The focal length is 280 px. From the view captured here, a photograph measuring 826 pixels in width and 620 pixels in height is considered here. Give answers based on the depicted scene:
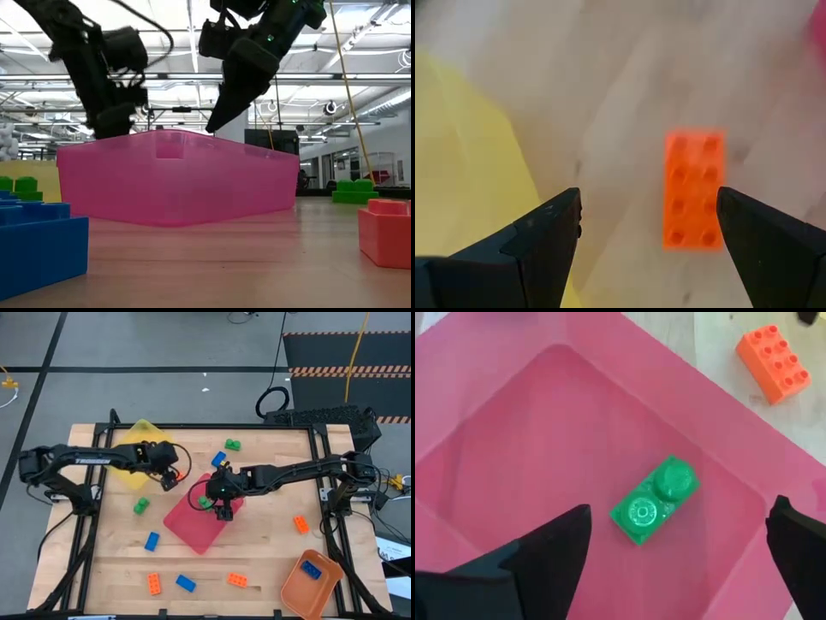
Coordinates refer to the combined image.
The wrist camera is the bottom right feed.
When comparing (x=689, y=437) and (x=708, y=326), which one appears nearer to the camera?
(x=689, y=437)

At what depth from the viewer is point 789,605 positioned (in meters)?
0.132

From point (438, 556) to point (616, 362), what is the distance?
18.7 cm

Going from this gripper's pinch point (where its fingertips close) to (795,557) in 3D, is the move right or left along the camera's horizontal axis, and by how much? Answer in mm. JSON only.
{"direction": "right", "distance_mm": 32}

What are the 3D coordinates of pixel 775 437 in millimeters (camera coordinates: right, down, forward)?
(94, -17, 158)

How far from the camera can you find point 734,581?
192 mm

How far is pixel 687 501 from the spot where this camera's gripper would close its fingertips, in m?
0.109

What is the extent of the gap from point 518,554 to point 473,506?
16.6cm

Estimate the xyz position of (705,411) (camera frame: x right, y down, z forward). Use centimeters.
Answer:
(5.9, -3.8, 18.7)

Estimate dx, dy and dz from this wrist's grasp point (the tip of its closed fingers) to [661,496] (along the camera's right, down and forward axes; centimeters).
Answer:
(0.6, 0.1, 7.6)

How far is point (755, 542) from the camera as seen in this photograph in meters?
0.202

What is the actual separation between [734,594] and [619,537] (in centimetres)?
9.0

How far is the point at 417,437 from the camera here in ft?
0.677

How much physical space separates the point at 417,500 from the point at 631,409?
17.1cm

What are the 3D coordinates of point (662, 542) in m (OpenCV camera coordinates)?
(0.032, 0.057, 0.204)

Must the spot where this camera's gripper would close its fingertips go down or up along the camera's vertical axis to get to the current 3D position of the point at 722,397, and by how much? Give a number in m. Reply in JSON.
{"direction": "up", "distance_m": 0.061}

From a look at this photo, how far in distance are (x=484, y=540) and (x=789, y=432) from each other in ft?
0.843

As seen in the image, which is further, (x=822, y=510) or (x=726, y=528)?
(x=726, y=528)

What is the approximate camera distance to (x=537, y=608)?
0.069 meters

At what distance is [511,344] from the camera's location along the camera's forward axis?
21.5 centimetres

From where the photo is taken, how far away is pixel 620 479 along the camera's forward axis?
0.709 feet

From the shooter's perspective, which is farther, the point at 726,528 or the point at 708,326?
the point at 708,326

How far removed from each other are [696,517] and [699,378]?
103 millimetres

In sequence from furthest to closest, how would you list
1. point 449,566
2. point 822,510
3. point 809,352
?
point 809,352, point 449,566, point 822,510

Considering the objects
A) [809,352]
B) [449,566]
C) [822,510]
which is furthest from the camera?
[809,352]

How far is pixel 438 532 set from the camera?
0.204 metres

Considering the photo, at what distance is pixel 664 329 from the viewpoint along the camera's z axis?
0.251m
